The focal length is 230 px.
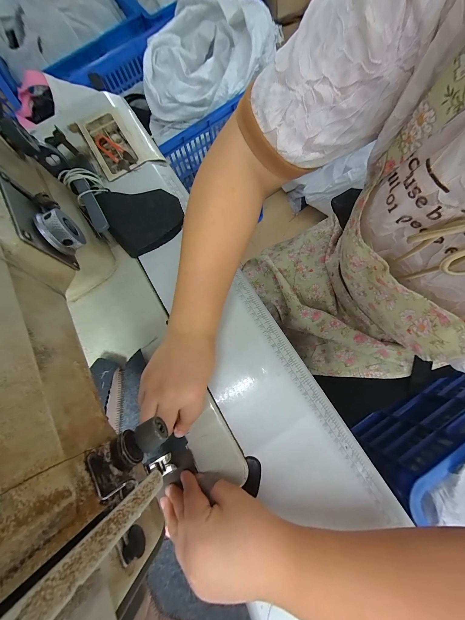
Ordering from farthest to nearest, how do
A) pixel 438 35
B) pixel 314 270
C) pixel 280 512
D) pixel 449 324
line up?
1. pixel 314 270
2. pixel 280 512
3. pixel 449 324
4. pixel 438 35

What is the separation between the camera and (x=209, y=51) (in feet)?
2.081

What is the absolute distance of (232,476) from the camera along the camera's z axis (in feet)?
0.884

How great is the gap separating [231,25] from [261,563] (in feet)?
3.165

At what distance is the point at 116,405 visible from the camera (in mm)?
295

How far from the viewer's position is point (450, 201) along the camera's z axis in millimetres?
173

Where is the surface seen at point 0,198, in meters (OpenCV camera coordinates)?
(-0.177, -0.085, 0.178)

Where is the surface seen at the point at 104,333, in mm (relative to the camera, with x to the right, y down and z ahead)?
(-180, 33, 329)

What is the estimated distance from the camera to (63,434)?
0.140m

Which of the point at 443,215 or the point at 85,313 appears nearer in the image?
the point at 443,215

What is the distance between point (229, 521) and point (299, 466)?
0.343 feet

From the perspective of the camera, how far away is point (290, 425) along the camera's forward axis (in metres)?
0.277

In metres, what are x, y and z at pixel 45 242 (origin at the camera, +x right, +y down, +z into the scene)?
(-0.153, -0.055, 0.192)

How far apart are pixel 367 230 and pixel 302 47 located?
16.5cm

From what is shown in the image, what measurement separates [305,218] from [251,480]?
1.086m

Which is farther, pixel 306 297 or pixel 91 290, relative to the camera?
pixel 306 297

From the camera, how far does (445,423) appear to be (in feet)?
1.497

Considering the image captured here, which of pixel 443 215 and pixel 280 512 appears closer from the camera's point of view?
pixel 443 215

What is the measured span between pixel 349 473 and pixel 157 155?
54.2cm

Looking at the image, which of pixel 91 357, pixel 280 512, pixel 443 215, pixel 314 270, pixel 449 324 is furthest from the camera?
pixel 314 270

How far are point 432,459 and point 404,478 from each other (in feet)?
0.204

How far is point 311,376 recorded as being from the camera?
0.311 meters

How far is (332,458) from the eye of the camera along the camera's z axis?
0.268 m
